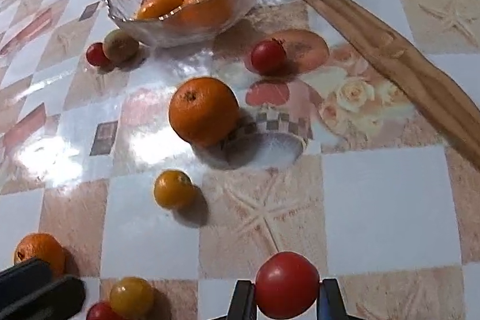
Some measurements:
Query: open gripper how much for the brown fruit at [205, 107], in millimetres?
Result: That'd be about 36 mm.
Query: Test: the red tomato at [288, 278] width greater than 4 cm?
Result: no
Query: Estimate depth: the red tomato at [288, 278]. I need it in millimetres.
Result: About 113 mm.
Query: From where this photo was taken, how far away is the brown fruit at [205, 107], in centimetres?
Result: Somewhere near 17.2 cm.
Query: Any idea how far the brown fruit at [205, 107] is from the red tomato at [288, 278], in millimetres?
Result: Roughly 102 mm in a straight line.
